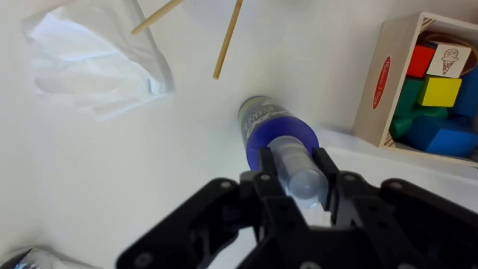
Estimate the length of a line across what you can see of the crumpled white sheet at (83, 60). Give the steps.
Physical size ≈ 13.6 cm
Edge pixels: (34, 78), (152, 37)
Apparent size = √((152 − 34)² + (78 − 37)²) = 125 px
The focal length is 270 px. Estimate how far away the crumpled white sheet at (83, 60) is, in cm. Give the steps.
Distance = focal length × physical size ÷ apparent size = 270 × 13.6 ÷ 125 = 29.4 cm
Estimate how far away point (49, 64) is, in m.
0.29
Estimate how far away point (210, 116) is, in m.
0.33
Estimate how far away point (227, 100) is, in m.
0.33
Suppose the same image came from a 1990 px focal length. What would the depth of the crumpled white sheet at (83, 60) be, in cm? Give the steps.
Distance = focal length × physical size ÷ apparent size = 1990 × 13.6 ÷ 125 = 216.5 cm
